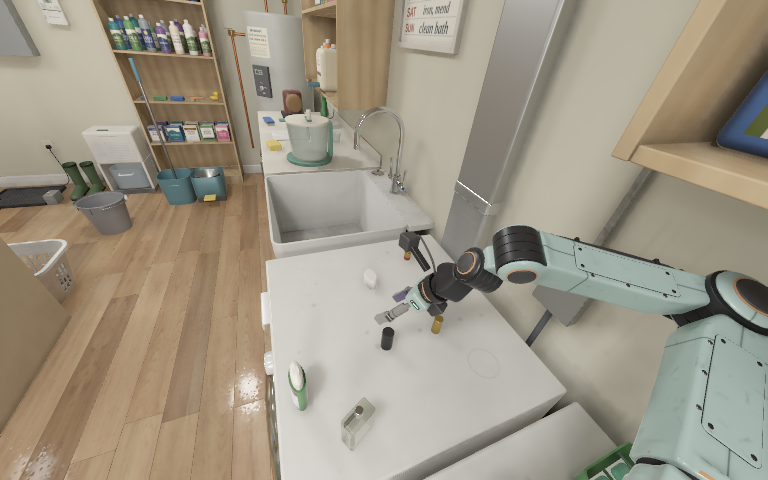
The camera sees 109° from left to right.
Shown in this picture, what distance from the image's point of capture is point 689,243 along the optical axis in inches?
16.17

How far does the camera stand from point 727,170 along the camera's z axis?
0.20 meters

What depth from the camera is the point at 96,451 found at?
42.72 inches

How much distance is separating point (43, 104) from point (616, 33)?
392.8 centimetres

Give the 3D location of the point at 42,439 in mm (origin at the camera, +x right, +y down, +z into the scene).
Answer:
(-1372, 801, 1100)

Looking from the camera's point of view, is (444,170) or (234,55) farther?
(234,55)

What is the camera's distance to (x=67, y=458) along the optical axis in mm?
1061

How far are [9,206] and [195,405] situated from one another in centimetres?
272.7

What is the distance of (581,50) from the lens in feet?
1.67

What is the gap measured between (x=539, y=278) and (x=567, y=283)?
3.0cm

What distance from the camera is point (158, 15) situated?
2311 millimetres

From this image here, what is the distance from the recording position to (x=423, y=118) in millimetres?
1041

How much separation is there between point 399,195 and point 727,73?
3.364 feet

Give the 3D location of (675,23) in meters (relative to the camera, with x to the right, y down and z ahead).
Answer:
(0.416, -0.309, 0.391)

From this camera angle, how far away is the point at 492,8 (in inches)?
26.65

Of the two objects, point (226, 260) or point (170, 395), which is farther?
point (226, 260)

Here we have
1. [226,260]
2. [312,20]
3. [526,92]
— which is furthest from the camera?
[226,260]

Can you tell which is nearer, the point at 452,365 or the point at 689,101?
the point at 689,101

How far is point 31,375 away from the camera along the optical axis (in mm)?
1264

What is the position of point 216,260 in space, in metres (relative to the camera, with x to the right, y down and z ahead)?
(-1.238, 0.151, 2.024)

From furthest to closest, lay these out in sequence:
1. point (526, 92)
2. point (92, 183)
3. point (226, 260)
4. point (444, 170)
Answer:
1. point (92, 183)
2. point (226, 260)
3. point (444, 170)
4. point (526, 92)

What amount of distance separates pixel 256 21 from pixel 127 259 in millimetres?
2044

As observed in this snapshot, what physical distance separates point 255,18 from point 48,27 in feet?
5.32
